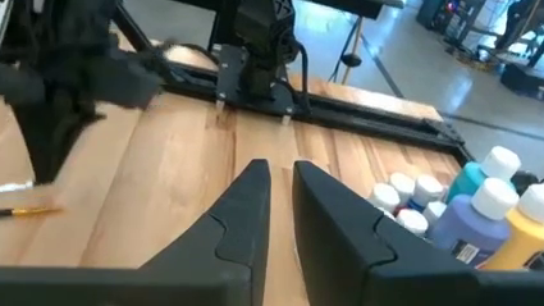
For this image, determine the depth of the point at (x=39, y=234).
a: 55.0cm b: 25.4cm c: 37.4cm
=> c: 37.4cm
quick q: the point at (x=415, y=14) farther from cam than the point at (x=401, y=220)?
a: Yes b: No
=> a: Yes
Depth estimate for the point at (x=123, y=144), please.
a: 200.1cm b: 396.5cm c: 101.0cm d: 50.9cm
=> d: 50.9cm
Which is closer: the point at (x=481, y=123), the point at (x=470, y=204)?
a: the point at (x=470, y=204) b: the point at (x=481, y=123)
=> a: the point at (x=470, y=204)
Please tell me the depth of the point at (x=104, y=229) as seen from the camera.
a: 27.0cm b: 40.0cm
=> b: 40.0cm
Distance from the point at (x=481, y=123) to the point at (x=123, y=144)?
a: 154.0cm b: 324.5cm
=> b: 324.5cm
